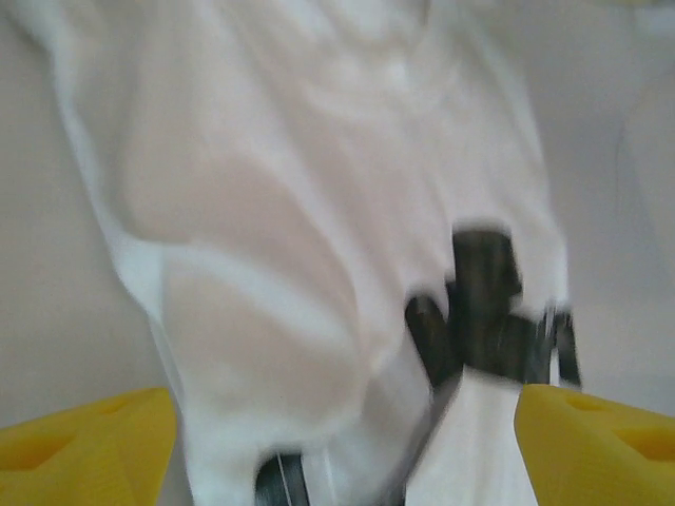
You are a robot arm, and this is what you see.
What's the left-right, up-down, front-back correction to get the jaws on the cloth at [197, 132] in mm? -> Reaching the cloth means the fingers travel 60 mm left, 43 mm up and 106 mm forward.
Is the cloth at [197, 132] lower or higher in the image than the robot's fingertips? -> In the image, the cloth at [197, 132] appears higher than the robot's fingertips.
